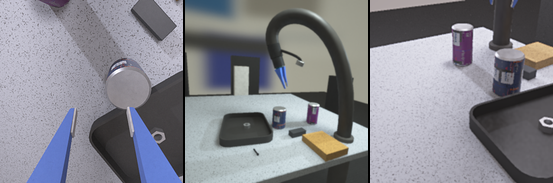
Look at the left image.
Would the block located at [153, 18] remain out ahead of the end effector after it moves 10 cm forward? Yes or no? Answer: yes
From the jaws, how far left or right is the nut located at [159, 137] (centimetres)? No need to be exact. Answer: 15 cm right
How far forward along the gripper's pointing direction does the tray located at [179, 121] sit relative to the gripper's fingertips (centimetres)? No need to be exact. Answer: 14 cm
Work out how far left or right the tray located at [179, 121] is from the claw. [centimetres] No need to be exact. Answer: 19 cm right
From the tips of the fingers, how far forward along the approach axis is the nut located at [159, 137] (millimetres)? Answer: 122 mm
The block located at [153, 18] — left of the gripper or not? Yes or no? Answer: no
